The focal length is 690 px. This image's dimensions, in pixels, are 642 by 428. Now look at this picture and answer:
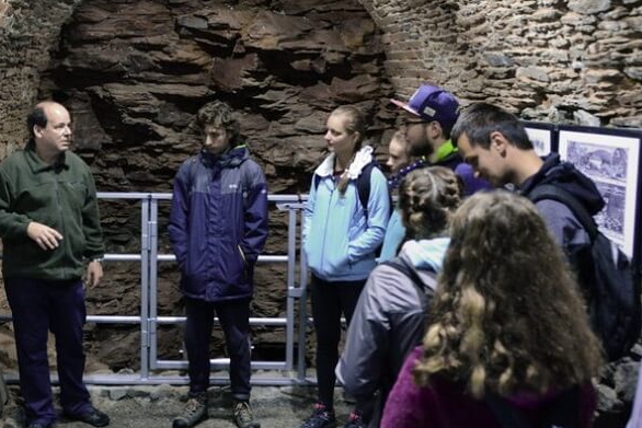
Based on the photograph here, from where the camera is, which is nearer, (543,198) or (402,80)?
(543,198)

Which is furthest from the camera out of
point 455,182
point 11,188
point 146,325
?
point 146,325

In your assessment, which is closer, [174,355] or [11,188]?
[11,188]

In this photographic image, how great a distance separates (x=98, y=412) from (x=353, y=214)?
189cm

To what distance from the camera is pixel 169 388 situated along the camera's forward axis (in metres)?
4.45

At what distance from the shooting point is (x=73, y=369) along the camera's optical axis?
154 inches

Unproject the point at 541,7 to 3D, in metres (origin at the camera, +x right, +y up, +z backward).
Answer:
(1.34, 1.27, -4.33)

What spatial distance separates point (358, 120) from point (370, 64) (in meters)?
4.36

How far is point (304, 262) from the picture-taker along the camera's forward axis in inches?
176

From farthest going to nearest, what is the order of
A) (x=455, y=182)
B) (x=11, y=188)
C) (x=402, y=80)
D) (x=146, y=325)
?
(x=402, y=80)
(x=146, y=325)
(x=11, y=188)
(x=455, y=182)

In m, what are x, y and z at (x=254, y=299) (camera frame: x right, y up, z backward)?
(-0.77, -0.97, -7.98)

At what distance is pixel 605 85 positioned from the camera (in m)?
4.04

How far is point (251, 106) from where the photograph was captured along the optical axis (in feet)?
25.8

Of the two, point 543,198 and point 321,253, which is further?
point 321,253

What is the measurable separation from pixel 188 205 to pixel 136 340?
4006 mm

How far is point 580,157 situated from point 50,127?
2.85 metres

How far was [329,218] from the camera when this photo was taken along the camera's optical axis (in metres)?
3.77

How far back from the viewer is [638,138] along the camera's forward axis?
3370mm

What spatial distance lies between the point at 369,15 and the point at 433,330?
21.6 ft

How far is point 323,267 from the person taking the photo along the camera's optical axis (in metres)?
3.78

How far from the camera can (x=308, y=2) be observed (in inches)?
303

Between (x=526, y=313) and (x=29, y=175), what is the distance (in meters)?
2.84

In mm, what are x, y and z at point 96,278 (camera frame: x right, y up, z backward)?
(-1280, -372, -3861)
